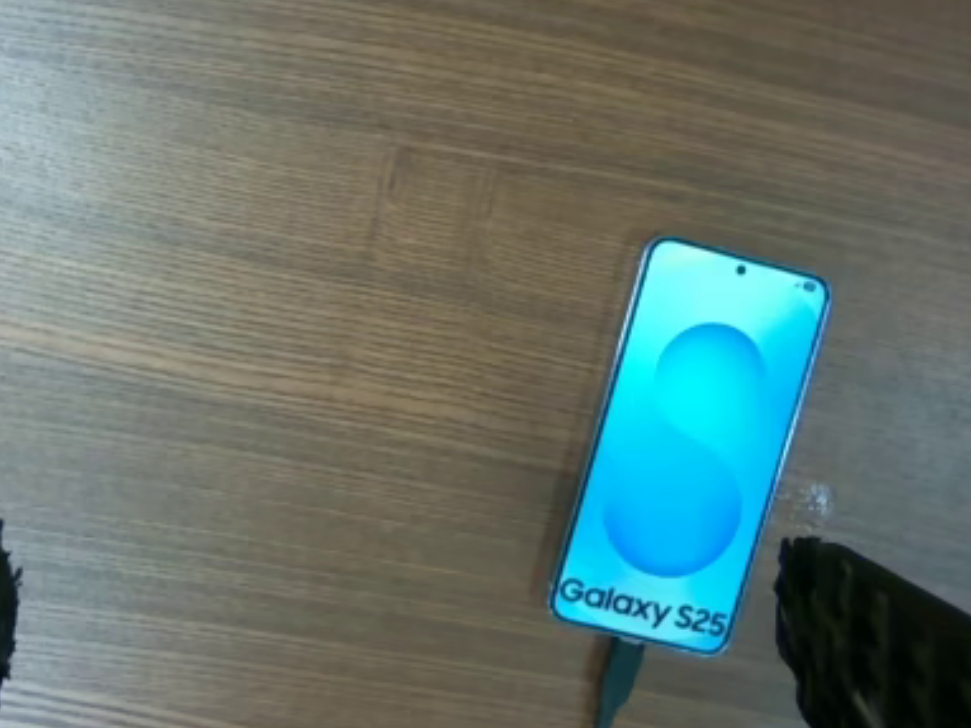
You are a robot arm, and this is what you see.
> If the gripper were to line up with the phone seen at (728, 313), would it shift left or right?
right
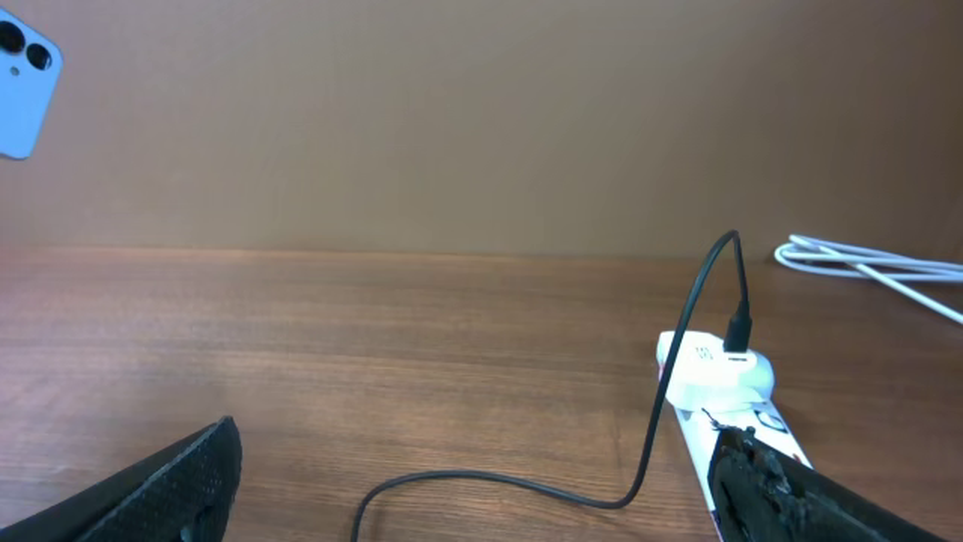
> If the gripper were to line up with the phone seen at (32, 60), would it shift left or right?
left
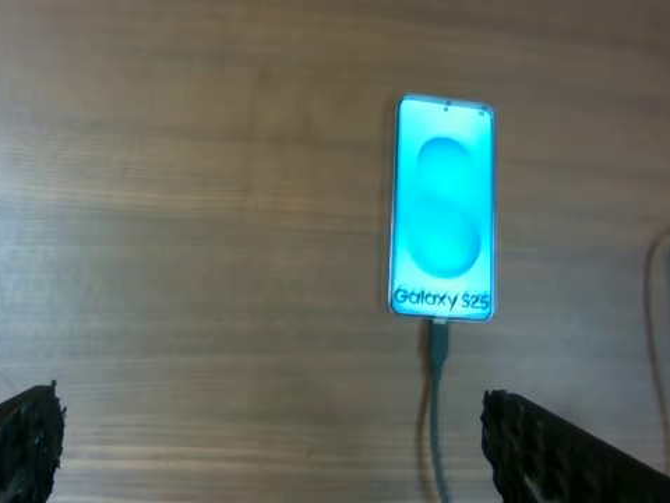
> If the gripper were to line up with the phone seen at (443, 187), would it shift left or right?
right
